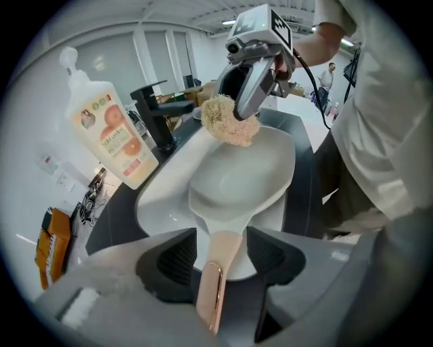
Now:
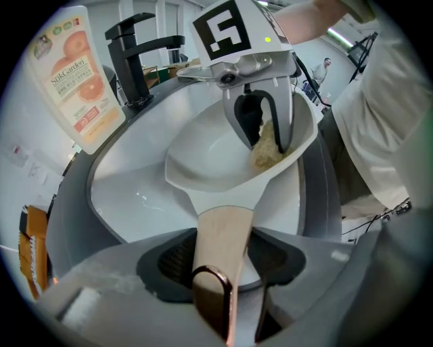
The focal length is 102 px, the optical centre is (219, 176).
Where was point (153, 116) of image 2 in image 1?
[178, 159]
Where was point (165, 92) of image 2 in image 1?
[185, 137]
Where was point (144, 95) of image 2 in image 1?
[170, 142]
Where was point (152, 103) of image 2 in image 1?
[177, 148]
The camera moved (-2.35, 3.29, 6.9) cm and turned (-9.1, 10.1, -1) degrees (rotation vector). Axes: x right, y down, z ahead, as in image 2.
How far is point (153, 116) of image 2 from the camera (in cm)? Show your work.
Match in image 1: (178, 159)
Lens distortion: too large to triangulate
Estimated depth ≈ 17.6 cm
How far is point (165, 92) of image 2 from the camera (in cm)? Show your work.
Match in image 1: (185, 137)
Lens distortion: too large to triangulate
Estimated depth ≈ 19.8 cm
